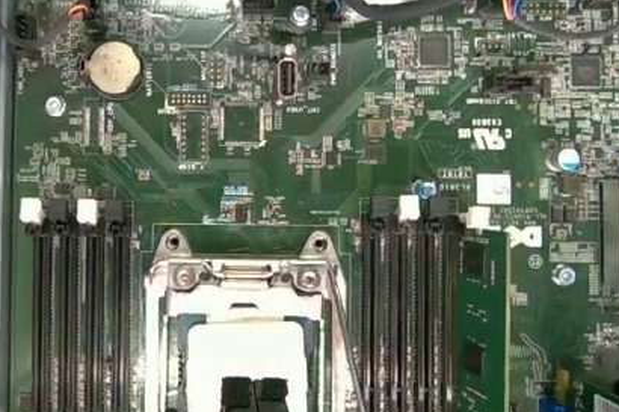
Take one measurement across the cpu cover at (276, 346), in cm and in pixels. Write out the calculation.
Physical size ~ 7.8 cm
Edge pixels: (144, 343), (350, 348)
Apparent size = sqrt((350 - 144)**2 + (348 - 343)**2) = 206 px
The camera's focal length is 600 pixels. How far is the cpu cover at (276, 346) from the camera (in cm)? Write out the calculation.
Distance from the camera = focal length * physical size / apparent size = 600 * 7.8 / 206 = 22.7 cm
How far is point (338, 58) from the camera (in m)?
0.23
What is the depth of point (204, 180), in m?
0.23
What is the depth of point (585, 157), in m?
0.23
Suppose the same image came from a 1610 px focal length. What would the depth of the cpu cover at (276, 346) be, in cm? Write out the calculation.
Distance from the camera = focal length * physical size / apparent size = 1610 * 7.8 / 206 = 61.0 cm
